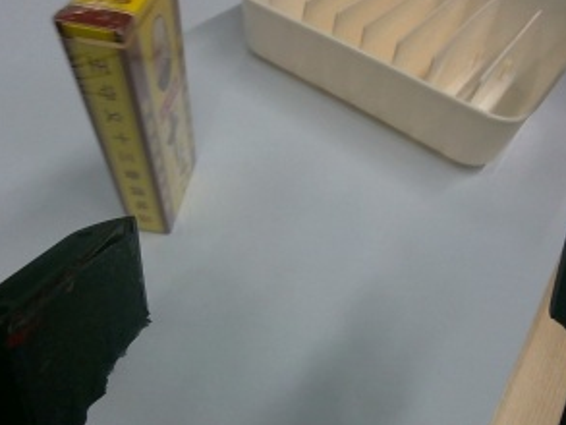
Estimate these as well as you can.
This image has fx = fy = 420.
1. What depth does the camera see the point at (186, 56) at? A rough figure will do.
338 mm
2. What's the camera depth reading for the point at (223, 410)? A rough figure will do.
183 mm
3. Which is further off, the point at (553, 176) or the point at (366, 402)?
the point at (553, 176)
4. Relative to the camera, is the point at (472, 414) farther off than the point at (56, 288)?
yes
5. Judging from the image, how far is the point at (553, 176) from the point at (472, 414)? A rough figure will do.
186 mm
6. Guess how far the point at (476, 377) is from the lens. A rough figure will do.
196 mm
